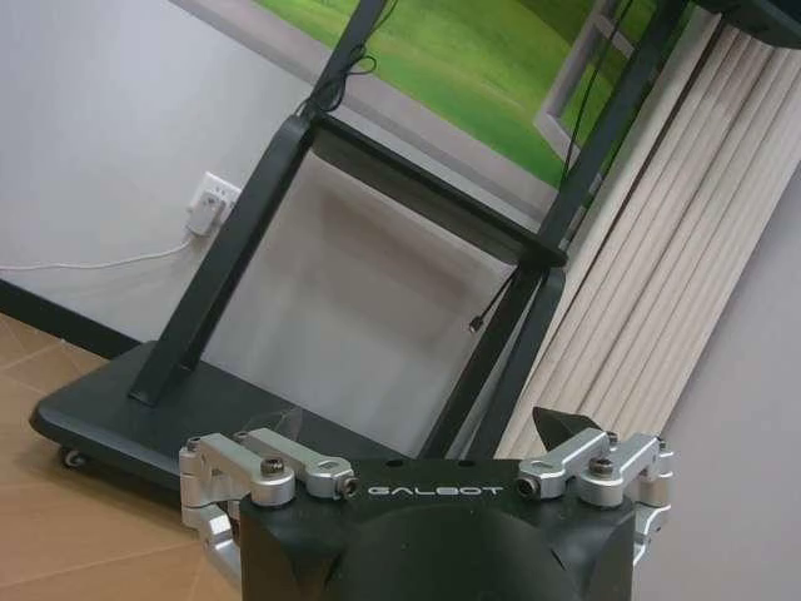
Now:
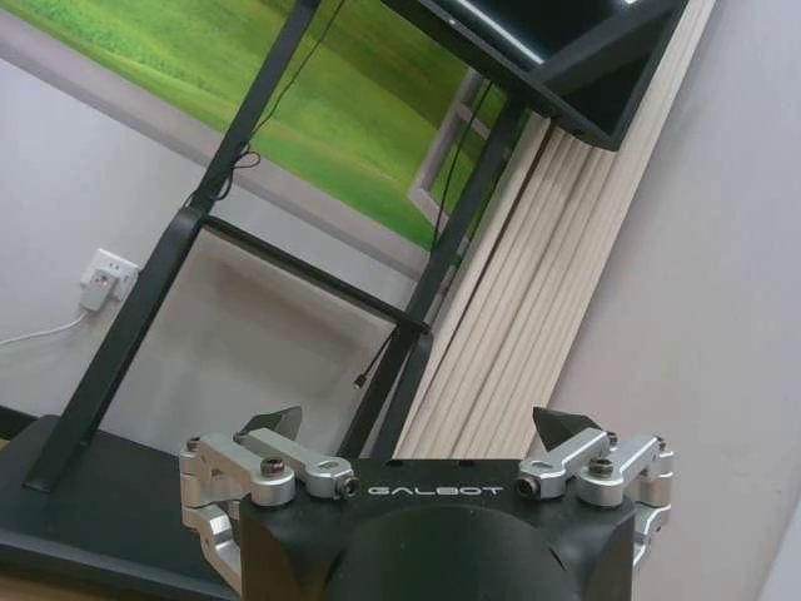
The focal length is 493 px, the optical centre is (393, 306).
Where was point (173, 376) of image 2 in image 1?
[275, 311]
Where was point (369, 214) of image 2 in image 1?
[489, 143]
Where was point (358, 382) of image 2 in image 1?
[474, 325]
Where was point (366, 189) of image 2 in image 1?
[486, 114]
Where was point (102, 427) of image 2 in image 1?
[204, 358]
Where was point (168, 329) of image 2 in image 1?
[272, 261]
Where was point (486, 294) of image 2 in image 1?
[625, 234]
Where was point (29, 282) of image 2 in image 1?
[140, 204]
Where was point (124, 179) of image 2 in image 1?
[233, 99]
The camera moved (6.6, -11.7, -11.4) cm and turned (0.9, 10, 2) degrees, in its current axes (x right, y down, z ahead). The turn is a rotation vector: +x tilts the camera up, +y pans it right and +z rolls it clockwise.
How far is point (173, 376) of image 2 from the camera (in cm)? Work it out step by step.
Same point in image 1: (275, 311)
Lens distortion: small
Without the rotation = (275, 311) rotated by (-0.9, -10, -2) degrees = (179, 325)
Parallax in y = 325 - 376 = -51 px
Pixels from centre = 325 - 306 = 19 px
Depth = (focal length * move down - pixels from centre * move ahead) / parallax = (493 * (-11.7) - 19 * (-11.4)) / (-51) = (-5768.1 - (-216.6)) / (-51) = -5551.5 / (-51) = 108.9 cm
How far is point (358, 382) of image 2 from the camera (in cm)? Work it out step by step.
Same point in image 1: (474, 325)
Lens distortion: small
Without the rotation = (474, 325) rotated by (-0.9, -10, -2) degrees = (388, 331)
Parallax in y = 331 - 382 = -51 px
Pixels from centre = 331 - 306 = 25 px
Depth = (focal length * move down - pixels from centre * move ahead) / parallax = (493 * (-11.7) - 25 * (-11.4)) / (-51) = (-5768.1 - (-285)) / (-51) = -5483.1 / (-51) = 107.5 cm
